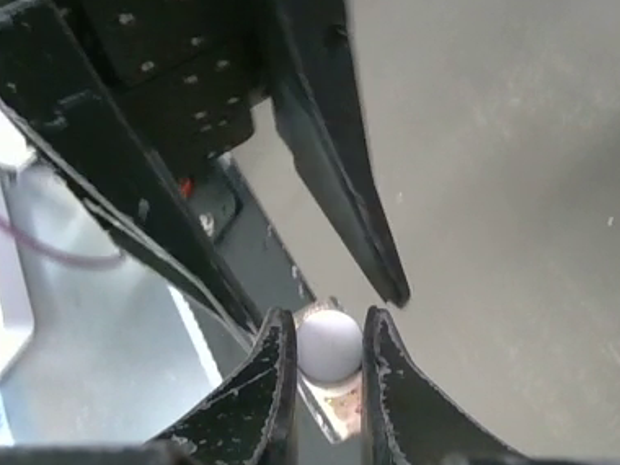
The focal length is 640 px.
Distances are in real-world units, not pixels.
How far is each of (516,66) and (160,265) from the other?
282 mm

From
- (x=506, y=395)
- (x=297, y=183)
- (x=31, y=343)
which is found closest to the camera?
(x=506, y=395)

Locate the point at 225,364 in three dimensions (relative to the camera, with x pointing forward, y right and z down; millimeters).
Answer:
(531, -68, 109)

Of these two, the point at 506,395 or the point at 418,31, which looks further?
the point at 418,31

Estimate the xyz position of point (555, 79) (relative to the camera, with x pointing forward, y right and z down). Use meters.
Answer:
(0.367, 0.145, -0.090)

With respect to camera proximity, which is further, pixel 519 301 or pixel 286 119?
pixel 519 301

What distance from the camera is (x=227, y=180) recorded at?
0.555 metres

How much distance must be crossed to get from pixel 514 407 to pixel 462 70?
21.3 cm

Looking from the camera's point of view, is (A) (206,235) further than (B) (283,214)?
No

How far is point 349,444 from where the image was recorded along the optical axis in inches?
2.94

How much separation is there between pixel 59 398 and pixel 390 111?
50.0 cm

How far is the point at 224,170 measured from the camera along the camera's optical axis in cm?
56.2

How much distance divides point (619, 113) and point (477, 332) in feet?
0.493

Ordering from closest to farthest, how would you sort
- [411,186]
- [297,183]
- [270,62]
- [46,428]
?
[270,62], [411,186], [297,183], [46,428]

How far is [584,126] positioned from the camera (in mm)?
352

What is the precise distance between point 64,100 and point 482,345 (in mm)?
304

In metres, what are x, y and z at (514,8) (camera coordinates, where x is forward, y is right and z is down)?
(0.390, 0.128, -0.140)

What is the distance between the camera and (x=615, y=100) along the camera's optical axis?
342 millimetres

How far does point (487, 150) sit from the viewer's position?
0.393 metres

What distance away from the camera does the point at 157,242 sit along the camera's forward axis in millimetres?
165

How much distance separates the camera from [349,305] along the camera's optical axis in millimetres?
457

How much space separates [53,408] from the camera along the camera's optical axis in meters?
0.720

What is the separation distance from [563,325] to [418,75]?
194 millimetres
